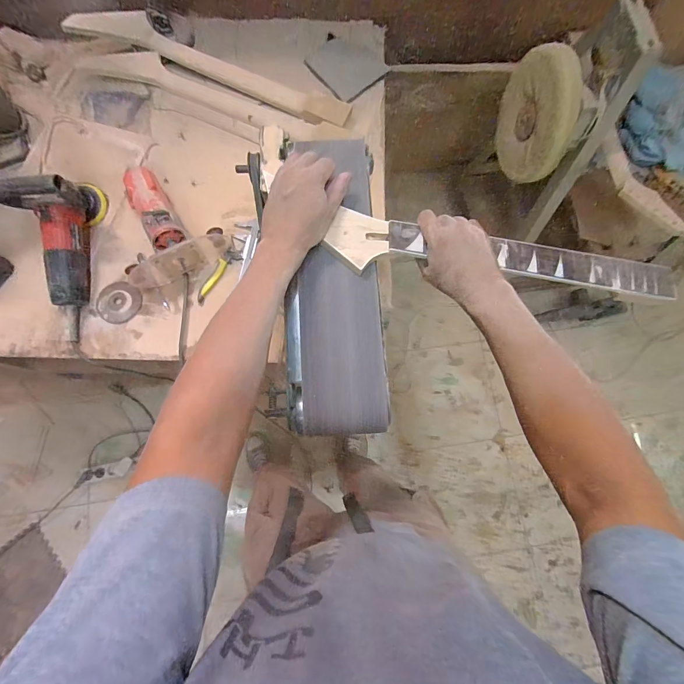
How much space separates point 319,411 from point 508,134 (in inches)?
34.55

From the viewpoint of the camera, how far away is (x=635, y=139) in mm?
851

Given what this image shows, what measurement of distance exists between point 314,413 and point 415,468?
1.01m

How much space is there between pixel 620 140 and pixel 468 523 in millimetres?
1268

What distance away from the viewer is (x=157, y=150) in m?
0.77

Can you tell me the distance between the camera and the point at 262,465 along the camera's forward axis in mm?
1238

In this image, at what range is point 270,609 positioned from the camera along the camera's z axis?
0.881 ft

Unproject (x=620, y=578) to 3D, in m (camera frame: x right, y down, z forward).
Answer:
(0.190, 0.161, 0.230)

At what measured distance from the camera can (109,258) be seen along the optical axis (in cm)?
71.3

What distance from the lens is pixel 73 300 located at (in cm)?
65.2

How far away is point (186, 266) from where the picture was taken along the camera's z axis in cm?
68.4

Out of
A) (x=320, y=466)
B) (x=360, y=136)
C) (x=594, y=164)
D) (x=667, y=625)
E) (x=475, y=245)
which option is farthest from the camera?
(x=320, y=466)

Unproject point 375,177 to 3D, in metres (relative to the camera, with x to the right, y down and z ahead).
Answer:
(0.076, -0.374, 0.770)

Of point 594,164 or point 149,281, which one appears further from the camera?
point 594,164

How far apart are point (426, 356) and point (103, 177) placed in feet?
3.79

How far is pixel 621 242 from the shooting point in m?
1.09

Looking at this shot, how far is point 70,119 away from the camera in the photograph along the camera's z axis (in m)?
0.78

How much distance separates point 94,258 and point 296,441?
2.829 feet

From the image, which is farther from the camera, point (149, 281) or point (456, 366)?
point (456, 366)

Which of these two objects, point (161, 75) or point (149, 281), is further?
point (161, 75)

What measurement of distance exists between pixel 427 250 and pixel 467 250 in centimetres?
4.8

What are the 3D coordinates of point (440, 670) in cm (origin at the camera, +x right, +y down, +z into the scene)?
(6.3, 21.0, 21.6)

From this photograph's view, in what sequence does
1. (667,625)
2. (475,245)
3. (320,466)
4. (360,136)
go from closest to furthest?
(667,625) < (475,245) < (360,136) < (320,466)
